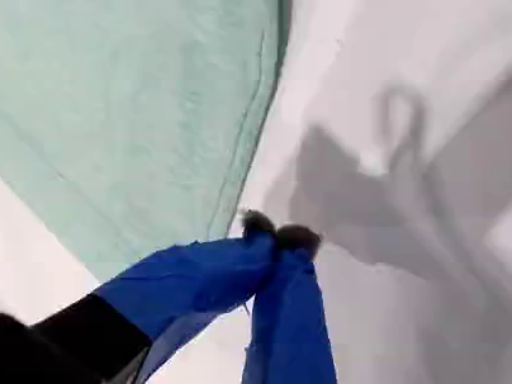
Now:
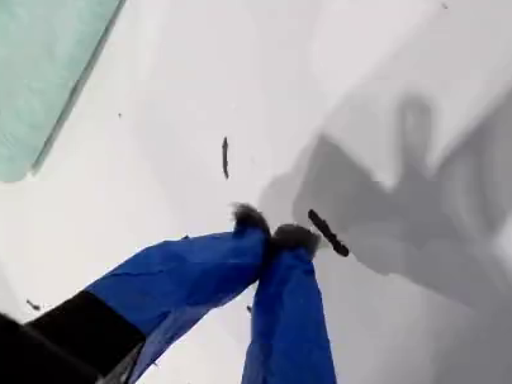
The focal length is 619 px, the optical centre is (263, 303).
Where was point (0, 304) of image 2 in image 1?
out of view
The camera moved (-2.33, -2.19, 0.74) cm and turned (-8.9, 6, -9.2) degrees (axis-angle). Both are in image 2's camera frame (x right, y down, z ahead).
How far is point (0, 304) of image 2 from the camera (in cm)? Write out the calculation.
Same point in image 1: out of view, so can't triangulate
Estimated depth ≈ 32.4 cm
